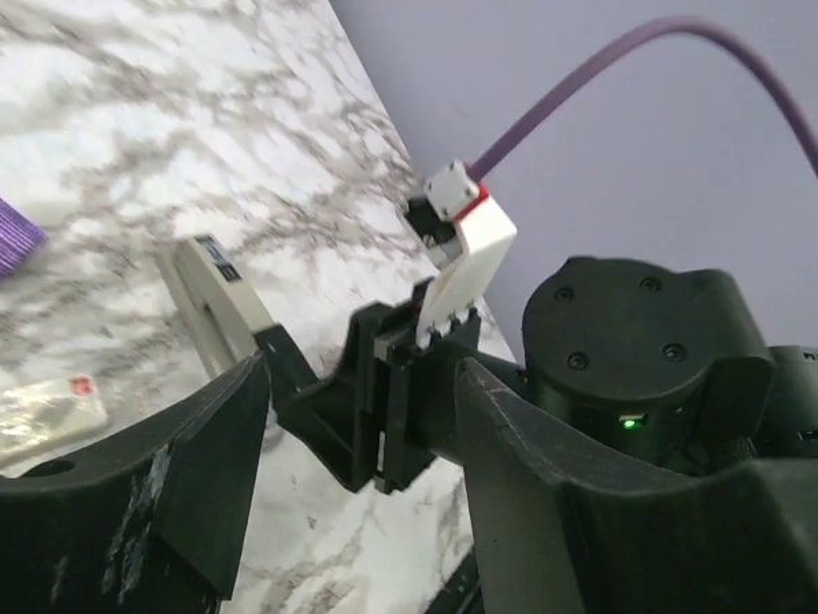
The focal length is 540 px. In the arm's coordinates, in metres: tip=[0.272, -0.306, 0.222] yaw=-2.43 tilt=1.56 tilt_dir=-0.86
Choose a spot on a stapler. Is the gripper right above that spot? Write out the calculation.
Stapler: at (213, 304)
Going straight down, the gripper lands at: (70, 528)
Gap right in the picture: about 0.029 m
Gap up in the picture: about 0.140 m
Picture right, in the arm's axes = (cos(yaw), sin(yaw)) = (cos(-2.43), sin(-2.43)) = (-0.757, -0.653)
Picture up, in the arm's axes = (-sin(yaw), cos(yaw)) = (0.653, -0.757)
Move = gap right * picture right + gap up * picture up = 0.029 * (-0.757, -0.653) + 0.140 * (0.653, -0.757) = (0.069, -0.125) m
New position = tip + move = (0.272, -0.306) + (0.069, -0.125) = (0.341, -0.431) m
Distance to move = sqrt(0.069^2 + (-0.125)^2) = 0.143 m
Lined up (within 0.02 m)? 0.143 >= 0.02, so no
